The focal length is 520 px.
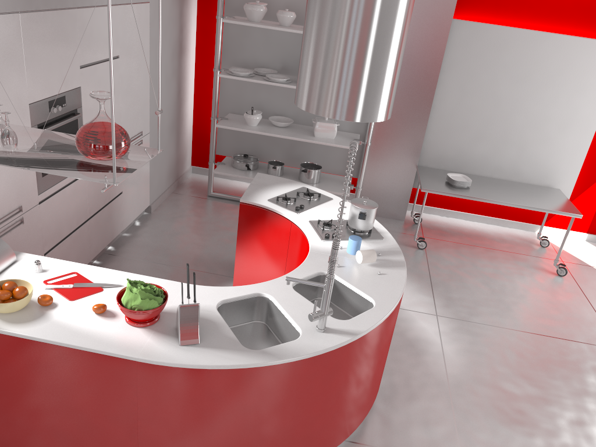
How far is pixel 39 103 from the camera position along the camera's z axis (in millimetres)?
3187

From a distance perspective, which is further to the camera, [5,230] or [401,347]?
[401,347]

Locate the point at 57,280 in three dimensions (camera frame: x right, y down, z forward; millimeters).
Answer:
(-1216, 287, 2607)

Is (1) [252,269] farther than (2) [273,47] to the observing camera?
No

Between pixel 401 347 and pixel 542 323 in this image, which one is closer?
pixel 401 347

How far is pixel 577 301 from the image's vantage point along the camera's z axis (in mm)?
4824

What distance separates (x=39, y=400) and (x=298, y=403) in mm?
1193

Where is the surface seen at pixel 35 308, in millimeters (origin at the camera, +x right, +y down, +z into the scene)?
(-1212, 394, 2386)

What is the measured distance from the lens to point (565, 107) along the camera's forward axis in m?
5.29

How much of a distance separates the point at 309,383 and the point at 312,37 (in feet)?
6.43

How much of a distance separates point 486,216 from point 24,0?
5.17 metres

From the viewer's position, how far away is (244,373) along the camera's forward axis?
2249 millimetres

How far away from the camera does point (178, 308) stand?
227 cm

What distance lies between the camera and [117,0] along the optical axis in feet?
12.8

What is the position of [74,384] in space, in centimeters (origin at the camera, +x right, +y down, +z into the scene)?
(-99, 72, 230)

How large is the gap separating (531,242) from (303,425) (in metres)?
4.34

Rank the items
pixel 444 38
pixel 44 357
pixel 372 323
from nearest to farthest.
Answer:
pixel 44 357 → pixel 372 323 → pixel 444 38

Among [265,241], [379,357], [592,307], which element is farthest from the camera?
[592,307]

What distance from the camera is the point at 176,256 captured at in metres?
4.64

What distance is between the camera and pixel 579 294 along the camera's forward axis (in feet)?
16.2

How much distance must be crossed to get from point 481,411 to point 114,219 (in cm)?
330

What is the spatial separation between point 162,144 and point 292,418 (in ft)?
12.0

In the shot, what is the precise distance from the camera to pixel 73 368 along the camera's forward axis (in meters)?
2.26
